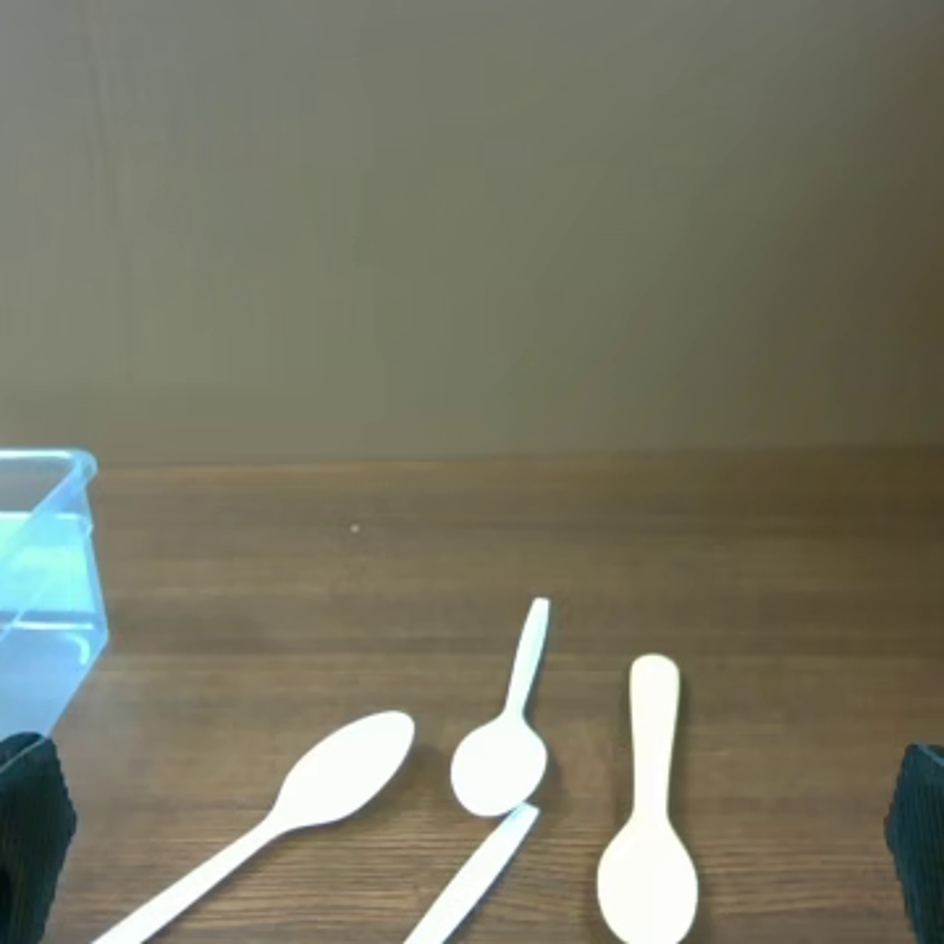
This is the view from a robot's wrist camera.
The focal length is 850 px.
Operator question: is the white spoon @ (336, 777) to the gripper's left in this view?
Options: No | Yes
Yes
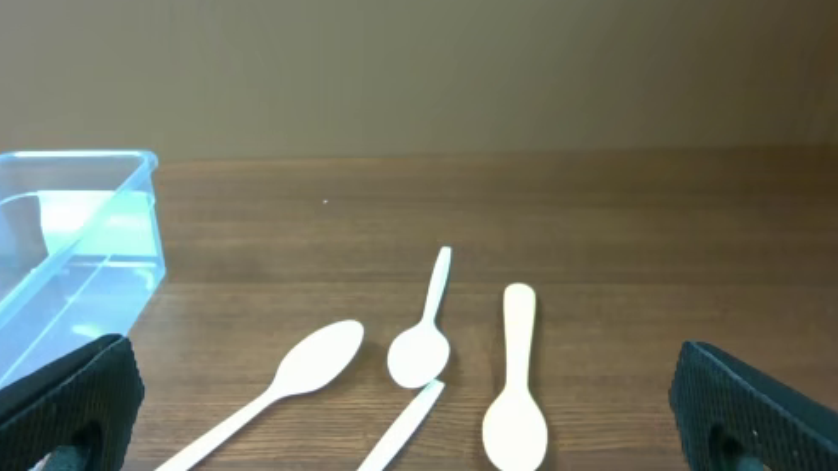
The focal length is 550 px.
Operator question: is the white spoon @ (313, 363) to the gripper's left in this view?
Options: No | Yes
Yes
